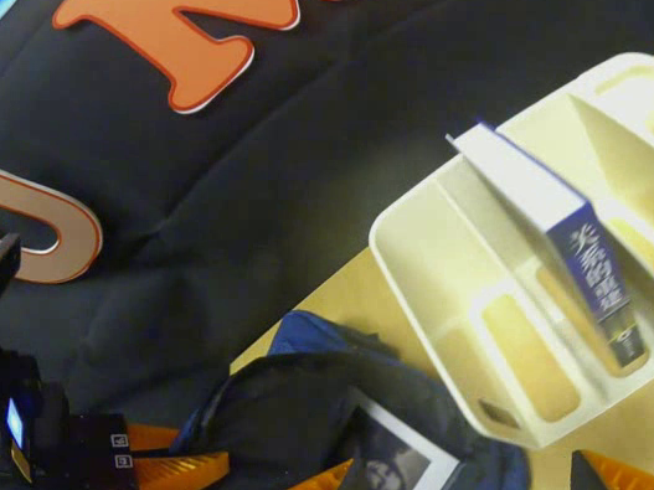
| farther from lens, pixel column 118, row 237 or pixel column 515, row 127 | Pixel column 118, row 237 |
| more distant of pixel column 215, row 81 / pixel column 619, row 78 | Pixel column 215, row 81 |
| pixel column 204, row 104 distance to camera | 43.2 centimetres |
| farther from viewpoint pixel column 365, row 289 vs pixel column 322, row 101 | Pixel column 365, row 289 |
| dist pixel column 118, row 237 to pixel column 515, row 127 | 53.0 centimetres |
